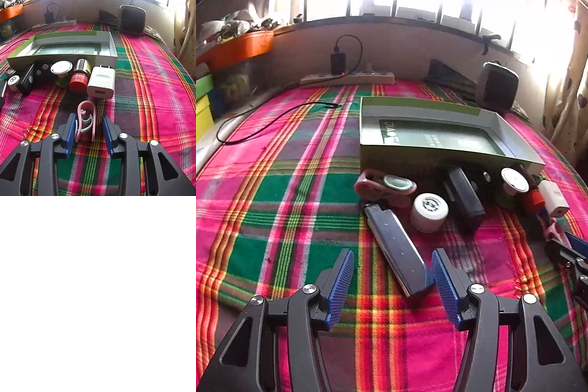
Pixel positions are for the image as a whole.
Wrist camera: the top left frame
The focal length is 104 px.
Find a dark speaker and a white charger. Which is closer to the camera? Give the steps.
Dark speaker: at (133, 19), depth ≈ 31.3 cm
White charger: at (102, 82), depth ≈ 12.6 cm
Depths: 12.6 < 31.3
Closer to the camera: white charger
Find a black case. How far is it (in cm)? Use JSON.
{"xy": [26, 82], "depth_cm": 14.7}
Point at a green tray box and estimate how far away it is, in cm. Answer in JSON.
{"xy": [61, 57], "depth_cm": 17.3}
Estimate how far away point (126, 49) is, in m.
0.262
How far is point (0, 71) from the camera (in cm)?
21.4
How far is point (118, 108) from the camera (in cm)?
13.9
